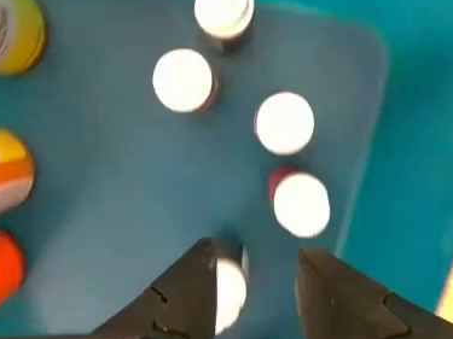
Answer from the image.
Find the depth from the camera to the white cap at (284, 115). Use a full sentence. The camera sees the white cap at (284, 115) at a depth of 119 millimeters.
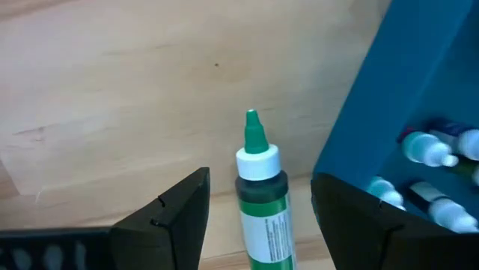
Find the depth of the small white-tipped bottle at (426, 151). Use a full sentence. The camera sees the small white-tipped bottle at (426, 151) at a depth of 135 millimeters.
